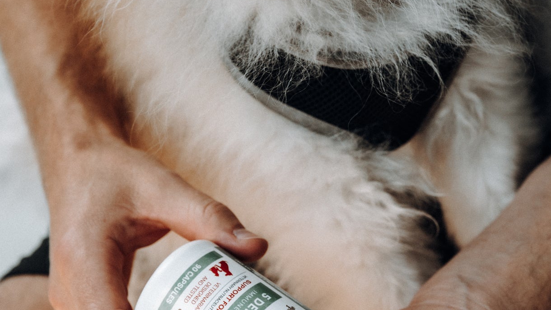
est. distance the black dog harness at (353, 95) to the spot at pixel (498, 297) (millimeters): 141
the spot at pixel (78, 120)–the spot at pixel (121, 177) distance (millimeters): 62
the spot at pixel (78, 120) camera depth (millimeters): 521
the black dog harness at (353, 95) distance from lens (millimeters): 510
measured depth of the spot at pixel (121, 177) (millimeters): 482
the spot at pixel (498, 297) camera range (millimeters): 492
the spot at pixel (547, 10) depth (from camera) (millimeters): 578
